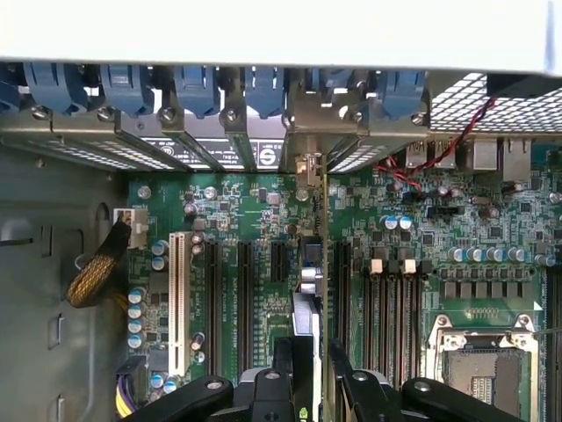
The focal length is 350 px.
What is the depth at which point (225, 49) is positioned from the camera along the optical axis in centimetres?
7.0

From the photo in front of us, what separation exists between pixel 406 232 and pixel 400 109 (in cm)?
13.6

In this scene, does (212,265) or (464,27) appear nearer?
(464,27)

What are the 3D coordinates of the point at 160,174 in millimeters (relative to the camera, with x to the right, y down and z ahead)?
(-77, -26, 221)

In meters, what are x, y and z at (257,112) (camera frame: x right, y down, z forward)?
(-0.007, -0.032, 0.107)

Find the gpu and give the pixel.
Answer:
(306, 309)

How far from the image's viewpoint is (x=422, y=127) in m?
0.11

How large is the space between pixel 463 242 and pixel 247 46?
209 millimetres

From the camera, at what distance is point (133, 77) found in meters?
0.10

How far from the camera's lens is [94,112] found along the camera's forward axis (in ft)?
0.36

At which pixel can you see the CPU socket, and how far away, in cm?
(479, 360), 22.5 cm

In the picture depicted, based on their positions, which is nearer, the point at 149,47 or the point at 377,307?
the point at 149,47

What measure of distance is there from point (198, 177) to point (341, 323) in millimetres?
130

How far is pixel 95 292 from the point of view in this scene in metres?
0.15

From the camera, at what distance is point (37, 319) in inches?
5.76

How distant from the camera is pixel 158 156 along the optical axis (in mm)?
165

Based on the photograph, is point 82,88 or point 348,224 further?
point 348,224

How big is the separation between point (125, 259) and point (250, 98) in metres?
0.16

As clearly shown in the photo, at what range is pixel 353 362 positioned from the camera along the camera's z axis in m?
0.22
